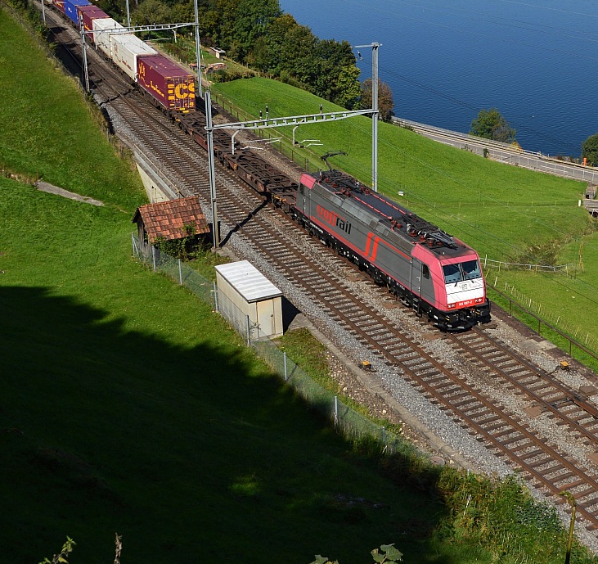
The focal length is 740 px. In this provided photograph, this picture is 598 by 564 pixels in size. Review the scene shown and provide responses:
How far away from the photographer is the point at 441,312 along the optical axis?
3123cm

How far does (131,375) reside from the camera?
2701 cm

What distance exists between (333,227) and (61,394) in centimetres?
1902

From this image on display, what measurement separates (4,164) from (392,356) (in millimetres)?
32783

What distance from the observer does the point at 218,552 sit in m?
16.0

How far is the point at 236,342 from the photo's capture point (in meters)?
31.3

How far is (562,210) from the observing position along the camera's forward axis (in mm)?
56570

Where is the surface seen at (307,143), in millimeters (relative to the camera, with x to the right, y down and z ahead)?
(723, -11100, 58790)

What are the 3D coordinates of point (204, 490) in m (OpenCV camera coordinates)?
(-2.43, 5.33, 19.12)

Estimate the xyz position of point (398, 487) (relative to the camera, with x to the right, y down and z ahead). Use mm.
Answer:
(2976, 6118, 22393)

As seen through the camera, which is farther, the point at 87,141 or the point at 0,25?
the point at 0,25

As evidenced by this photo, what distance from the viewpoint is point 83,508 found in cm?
1634

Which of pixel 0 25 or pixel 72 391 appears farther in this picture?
pixel 0 25

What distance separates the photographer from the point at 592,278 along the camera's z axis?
43432mm

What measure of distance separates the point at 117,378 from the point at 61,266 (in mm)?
14925

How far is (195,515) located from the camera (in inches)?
691

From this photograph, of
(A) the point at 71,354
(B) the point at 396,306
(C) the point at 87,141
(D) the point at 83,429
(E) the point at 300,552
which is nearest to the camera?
(E) the point at 300,552

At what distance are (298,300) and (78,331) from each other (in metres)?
9.97

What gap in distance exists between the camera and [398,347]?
3086 cm

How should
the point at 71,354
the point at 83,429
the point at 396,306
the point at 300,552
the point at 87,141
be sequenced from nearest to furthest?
the point at 300,552 → the point at 83,429 → the point at 71,354 → the point at 396,306 → the point at 87,141

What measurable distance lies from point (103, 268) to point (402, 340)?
16.4 metres

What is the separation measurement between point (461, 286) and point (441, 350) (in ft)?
9.28

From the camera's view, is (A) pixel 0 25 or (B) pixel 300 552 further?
(A) pixel 0 25
